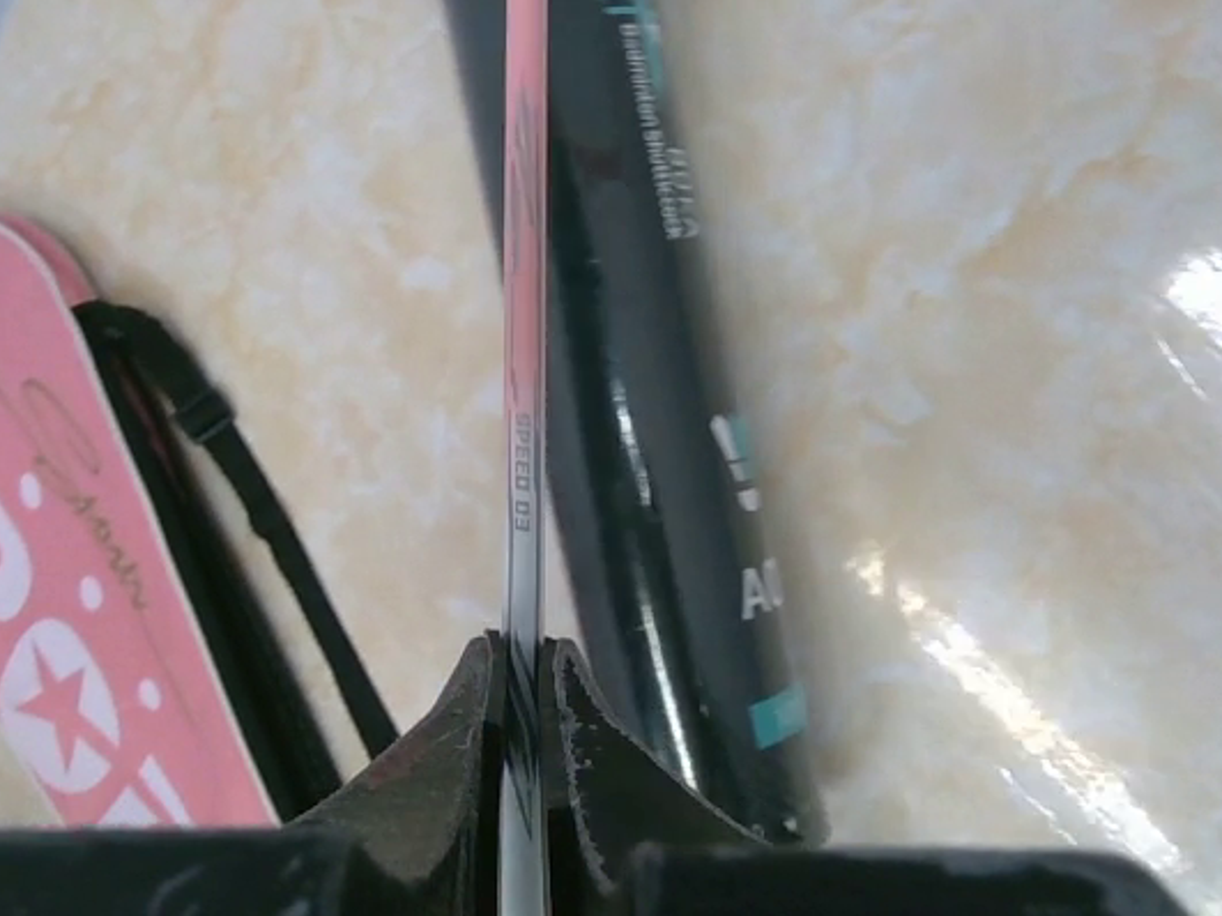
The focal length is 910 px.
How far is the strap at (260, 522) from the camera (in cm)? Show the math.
Physical span: about 22.6 cm
Edge pixels: (113, 304), (384, 704)
Span in the image = sqrt((384 - 113)^2 + (704 - 304)^2) = 483 px
Depth = focal length * physical span / span in the image = 910 * 22.6 / 483 = 42.6 cm
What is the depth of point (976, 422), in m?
0.273
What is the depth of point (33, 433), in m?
0.454
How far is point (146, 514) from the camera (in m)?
0.409
